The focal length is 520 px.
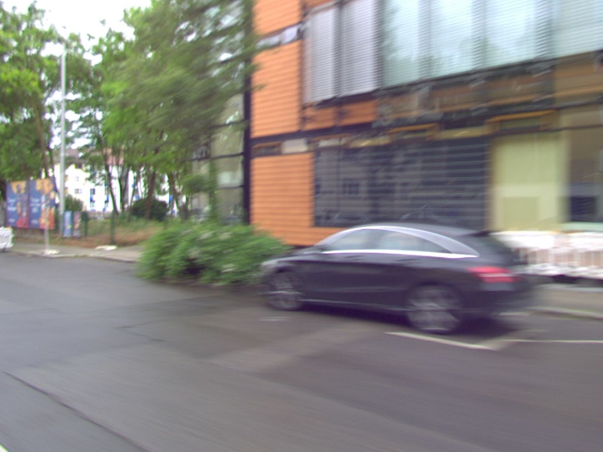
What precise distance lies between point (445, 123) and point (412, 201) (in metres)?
1.98

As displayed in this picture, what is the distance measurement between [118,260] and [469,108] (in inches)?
625

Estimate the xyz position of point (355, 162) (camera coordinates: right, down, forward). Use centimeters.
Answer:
(148, -167, 1374)

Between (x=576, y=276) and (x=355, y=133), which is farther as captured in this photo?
(x=355, y=133)

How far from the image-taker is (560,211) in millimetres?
10225

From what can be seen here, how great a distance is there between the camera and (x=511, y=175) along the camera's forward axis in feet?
35.9

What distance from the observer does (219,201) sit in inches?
499

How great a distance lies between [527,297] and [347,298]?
2429 millimetres

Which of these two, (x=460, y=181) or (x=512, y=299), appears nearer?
(x=512, y=299)

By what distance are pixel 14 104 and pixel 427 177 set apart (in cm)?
2333

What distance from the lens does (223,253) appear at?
11.2 m

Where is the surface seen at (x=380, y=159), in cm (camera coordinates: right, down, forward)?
(205, -168, 1310)

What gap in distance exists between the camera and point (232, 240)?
1171 cm

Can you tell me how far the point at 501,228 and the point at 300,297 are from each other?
18.0 feet

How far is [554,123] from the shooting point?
10.1 metres

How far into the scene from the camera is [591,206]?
10.4 m

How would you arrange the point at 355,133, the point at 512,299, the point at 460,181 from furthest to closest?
the point at 355,133 > the point at 460,181 > the point at 512,299

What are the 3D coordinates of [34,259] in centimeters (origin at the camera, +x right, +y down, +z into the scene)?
(-1157, 140, 2333)

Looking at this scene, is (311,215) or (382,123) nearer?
(382,123)

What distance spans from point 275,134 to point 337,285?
30.5ft

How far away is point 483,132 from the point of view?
11225mm

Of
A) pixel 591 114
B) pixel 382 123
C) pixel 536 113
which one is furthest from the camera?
pixel 382 123

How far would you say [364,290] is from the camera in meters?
7.23
